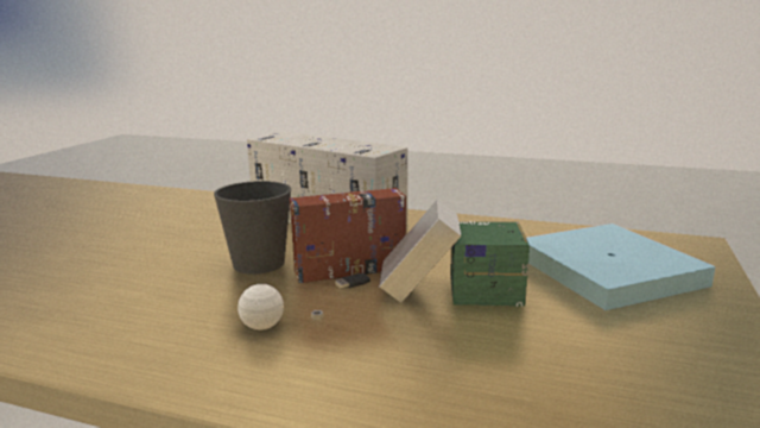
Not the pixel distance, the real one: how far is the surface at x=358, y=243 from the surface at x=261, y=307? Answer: 6 inches
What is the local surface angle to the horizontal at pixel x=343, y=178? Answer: 90 degrees
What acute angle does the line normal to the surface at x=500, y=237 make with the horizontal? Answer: 90 degrees
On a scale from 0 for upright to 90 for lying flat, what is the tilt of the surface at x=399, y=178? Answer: 0 degrees
